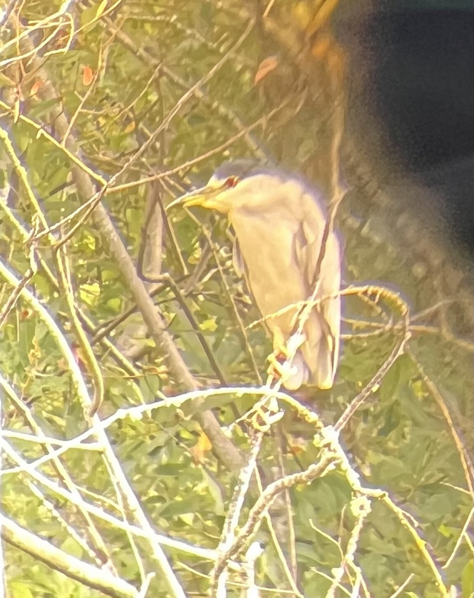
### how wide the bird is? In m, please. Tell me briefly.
The width of the bird is 0.16 m.

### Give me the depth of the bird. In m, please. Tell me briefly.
Relative to the camera, the bird sits at a depth of 1.34 m.

